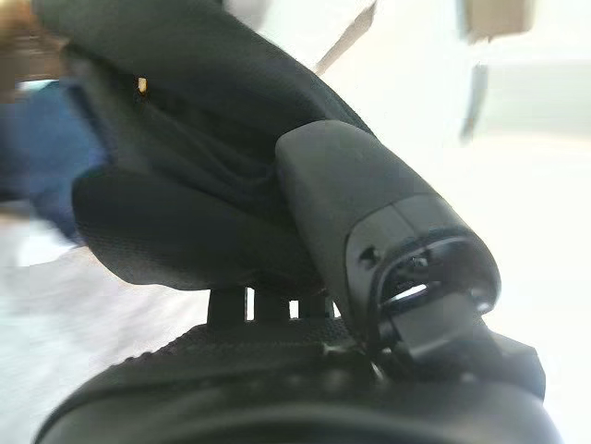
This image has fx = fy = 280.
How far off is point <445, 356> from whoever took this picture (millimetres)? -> It's about 51 millimetres away.
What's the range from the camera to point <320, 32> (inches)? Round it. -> 20 inches or so.
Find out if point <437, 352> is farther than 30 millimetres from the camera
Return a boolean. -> true
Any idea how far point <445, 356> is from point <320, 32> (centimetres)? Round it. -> About 58 centimetres.
